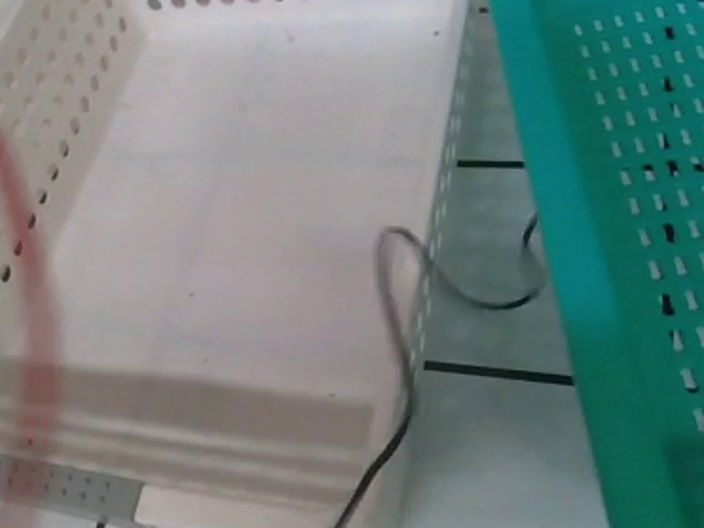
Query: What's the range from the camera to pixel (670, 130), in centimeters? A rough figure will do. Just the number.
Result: 33
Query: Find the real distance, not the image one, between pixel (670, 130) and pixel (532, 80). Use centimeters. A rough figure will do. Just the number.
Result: 14
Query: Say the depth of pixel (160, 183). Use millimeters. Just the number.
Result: 370
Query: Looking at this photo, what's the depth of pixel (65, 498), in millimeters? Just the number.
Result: 200
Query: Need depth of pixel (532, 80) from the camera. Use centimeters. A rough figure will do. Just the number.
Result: 22
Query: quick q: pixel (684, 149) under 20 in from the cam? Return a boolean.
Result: True
